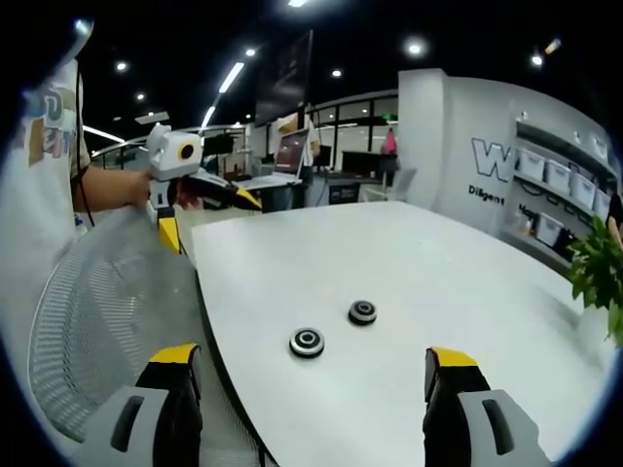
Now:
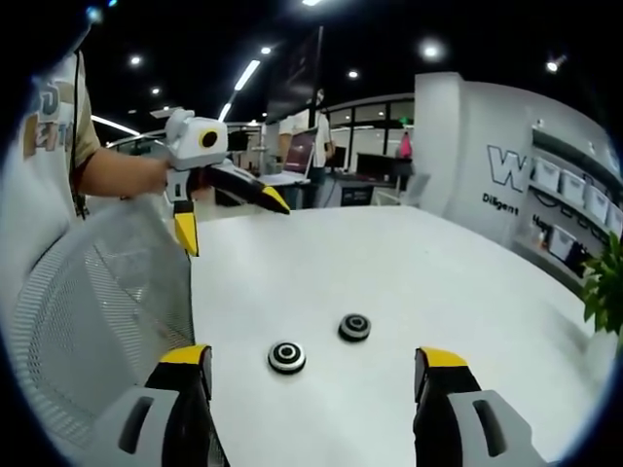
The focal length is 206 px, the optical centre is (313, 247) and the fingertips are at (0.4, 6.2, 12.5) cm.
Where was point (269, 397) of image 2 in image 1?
[295, 381]
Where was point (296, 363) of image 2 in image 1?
[316, 348]
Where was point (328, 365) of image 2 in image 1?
[343, 348]
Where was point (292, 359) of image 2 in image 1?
[312, 344]
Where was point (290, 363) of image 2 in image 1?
[311, 348]
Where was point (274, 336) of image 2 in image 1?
[292, 323]
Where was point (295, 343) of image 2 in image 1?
[314, 330]
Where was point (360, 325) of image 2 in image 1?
[368, 310]
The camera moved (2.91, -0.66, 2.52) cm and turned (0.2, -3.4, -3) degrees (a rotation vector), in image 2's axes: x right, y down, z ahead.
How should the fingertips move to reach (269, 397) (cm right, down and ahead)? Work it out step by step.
Match in image 1: (295, 381)
Lens distortion: too large to triangulate
Estimated depth ≈ 16.7 cm
Right of the camera ≈ -4.6 cm
Down from the camera ≈ 15.5 cm
Offset = (right, down, depth) - fingertips = (-4.6, 15.5, 16.7) - (0.4, 6.2, 12.5) = (-5.0, 9.3, 4.2) cm
Is that point where the fingertips would close? no
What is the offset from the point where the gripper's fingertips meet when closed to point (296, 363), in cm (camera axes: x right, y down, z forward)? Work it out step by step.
Match in image 1: (316, 348)
Lens distortion: too large to triangulate
Estimated depth ≈ 19.5 cm
Right of the camera ≈ -1.9 cm
Down from the camera ≈ 12.5 cm
Offset = (right, down, depth) - fingertips = (-1.9, 12.5, 19.5) - (0.4, 6.2, 12.5) = (-2.3, 6.3, 7.0) cm
Is that point where the fingertips would close? no
